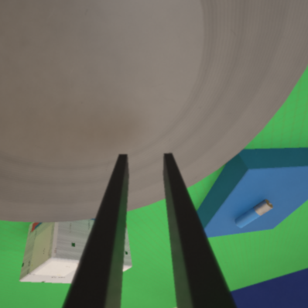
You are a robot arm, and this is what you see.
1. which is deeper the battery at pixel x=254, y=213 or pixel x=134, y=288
Pixel x=134, y=288
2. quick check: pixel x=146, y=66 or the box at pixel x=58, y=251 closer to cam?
Pixel x=146, y=66
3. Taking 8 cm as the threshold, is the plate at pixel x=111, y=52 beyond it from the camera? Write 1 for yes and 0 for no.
1
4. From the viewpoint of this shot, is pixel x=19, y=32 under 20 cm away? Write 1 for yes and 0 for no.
1
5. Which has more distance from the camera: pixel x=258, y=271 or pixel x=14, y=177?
Pixel x=258, y=271
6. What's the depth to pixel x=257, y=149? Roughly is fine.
21 cm
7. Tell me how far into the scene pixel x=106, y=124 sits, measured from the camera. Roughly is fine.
15 cm
